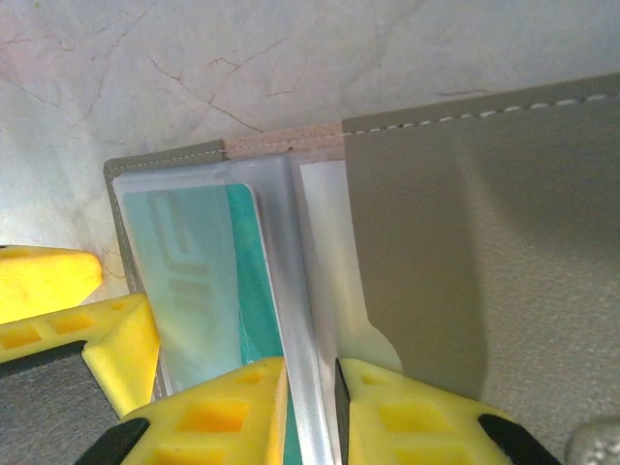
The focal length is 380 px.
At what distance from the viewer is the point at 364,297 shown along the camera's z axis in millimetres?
84

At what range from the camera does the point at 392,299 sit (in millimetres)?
80

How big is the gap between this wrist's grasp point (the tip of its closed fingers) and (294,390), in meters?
0.01

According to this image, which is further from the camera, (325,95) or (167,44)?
(167,44)

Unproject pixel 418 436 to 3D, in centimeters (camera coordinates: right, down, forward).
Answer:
(1.7, 3.1, 5.9)

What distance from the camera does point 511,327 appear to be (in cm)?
6.7

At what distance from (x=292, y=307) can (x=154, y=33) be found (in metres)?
0.09

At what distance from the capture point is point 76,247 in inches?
7.14

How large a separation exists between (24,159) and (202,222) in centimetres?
15.7

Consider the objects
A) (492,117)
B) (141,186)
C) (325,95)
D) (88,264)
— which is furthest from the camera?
(88,264)

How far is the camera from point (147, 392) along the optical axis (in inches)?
4.36

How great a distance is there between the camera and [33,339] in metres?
0.10

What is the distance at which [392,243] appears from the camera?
77 mm

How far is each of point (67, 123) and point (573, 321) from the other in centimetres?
18.4

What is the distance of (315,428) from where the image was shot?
0.10 meters

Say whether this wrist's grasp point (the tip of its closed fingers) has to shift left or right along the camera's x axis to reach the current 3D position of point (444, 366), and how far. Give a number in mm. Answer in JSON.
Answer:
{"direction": "right", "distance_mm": 26}

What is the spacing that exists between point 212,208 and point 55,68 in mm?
116

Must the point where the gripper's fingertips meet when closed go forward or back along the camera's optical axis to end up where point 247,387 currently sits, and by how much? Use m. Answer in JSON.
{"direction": "back", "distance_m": 0.018}

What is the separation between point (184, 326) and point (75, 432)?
0.04m

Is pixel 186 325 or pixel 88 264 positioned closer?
pixel 186 325

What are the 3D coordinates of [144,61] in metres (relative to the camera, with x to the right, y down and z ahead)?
(-0.050, -0.054, 0.118)

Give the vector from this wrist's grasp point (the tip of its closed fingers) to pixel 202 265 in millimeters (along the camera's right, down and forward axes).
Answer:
(-29, -26, 10)

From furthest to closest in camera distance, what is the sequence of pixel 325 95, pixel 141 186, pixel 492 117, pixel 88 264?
pixel 88 264 → pixel 141 186 → pixel 325 95 → pixel 492 117

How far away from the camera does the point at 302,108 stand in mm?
88

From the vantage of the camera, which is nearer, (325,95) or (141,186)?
(325,95)

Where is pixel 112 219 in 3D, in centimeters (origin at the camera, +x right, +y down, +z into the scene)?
(-7.8, -0.6, 15.3)

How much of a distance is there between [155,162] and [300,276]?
0.227ft
